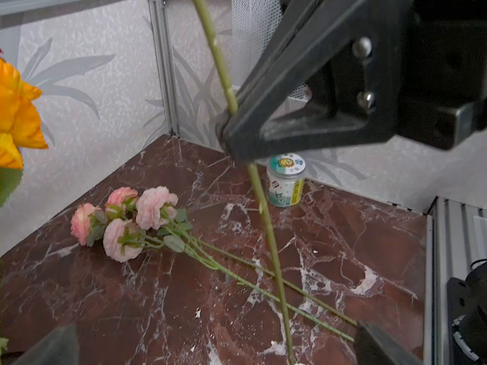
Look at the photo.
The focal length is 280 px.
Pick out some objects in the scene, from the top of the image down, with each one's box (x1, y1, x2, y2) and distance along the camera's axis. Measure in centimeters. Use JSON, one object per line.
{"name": "pink flower", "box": [136, 186, 178, 230], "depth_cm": 49.3}
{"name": "pink flower", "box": [106, 187, 138, 205], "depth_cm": 58.9}
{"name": "pink flower", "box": [71, 203, 100, 246], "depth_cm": 53.8}
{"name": "pink flower", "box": [103, 219, 142, 263], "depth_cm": 52.2}

